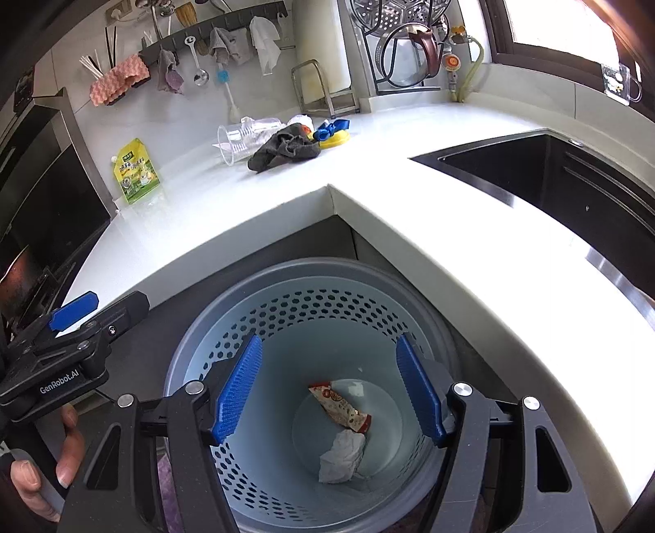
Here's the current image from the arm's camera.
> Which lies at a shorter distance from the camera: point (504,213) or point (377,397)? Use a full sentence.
Between point (504,213) and point (377,397), the one more in the foreground is point (504,213).
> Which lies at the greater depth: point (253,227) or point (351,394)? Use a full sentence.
As for point (253,227) and point (351,394), the farther away is point (351,394).
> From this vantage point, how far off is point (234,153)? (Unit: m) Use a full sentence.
The distance from the camera to point (234,153) is 0.368 m.
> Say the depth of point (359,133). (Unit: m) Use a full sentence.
The distance from the camera to point (359,133) is 0.366 m.
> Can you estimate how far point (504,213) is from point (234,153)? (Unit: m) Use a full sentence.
Between point (234,153) and point (504,213), the distance is 0.399 m.
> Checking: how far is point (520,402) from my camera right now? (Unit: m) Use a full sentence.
The photo places point (520,402) at a depth of 0.061 m.
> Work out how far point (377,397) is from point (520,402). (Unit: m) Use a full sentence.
Measured point to point, point (377,397) and point (520,402) are 0.360 m apart.
